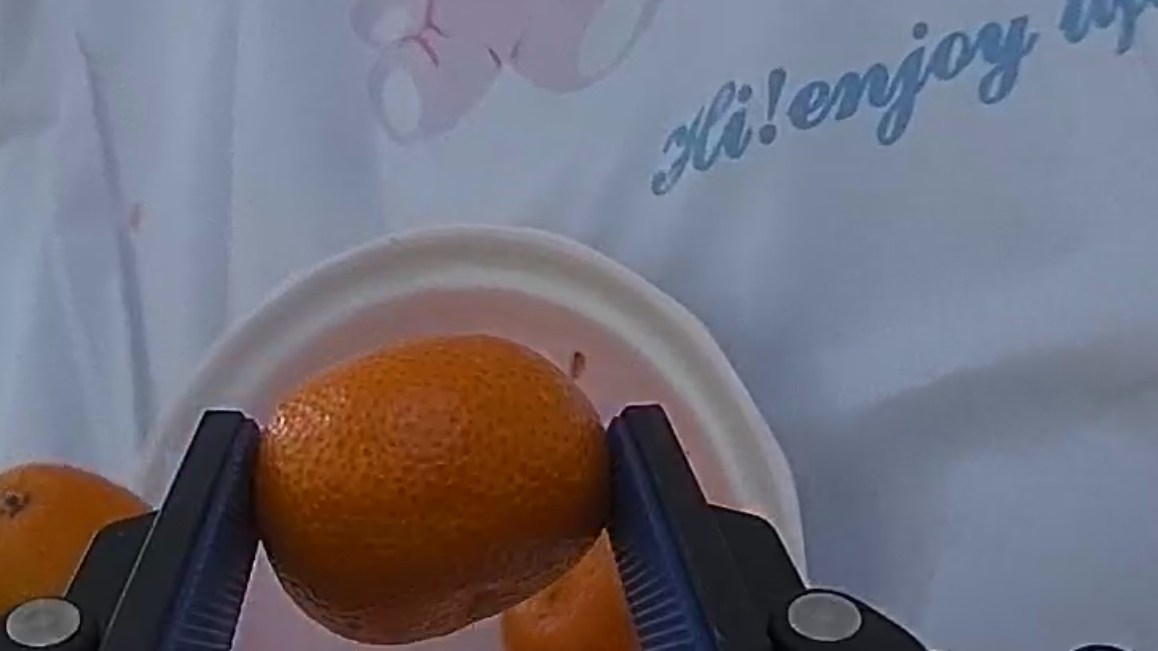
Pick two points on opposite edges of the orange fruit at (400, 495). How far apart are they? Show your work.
Physical size ≈ 4.1 cm
Opposite edges: (266, 546), (596, 422)
Size in the image = √((596 - 266)² + (546 - 422)²) = 353 px
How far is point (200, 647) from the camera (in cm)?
8.4
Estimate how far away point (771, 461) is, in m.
0.176
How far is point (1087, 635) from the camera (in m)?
0.135
